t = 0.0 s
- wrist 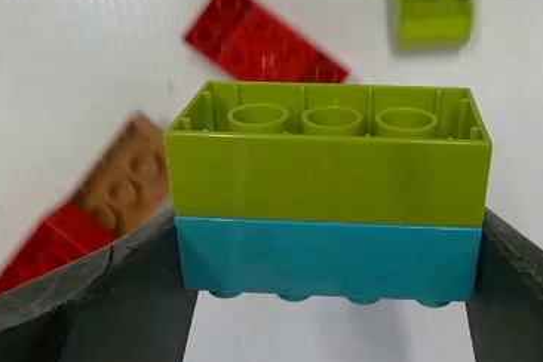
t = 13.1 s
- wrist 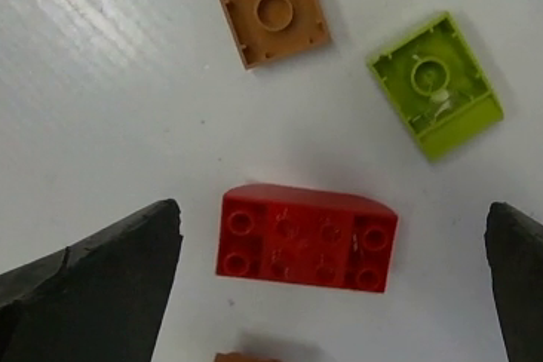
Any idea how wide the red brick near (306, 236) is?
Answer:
34 millimetres.
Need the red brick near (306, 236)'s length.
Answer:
63 millimetres.
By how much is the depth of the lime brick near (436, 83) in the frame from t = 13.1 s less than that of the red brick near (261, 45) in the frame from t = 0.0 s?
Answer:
31 millimetres.
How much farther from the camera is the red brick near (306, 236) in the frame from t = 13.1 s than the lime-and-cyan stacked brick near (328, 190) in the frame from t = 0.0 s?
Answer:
96 millimetres.
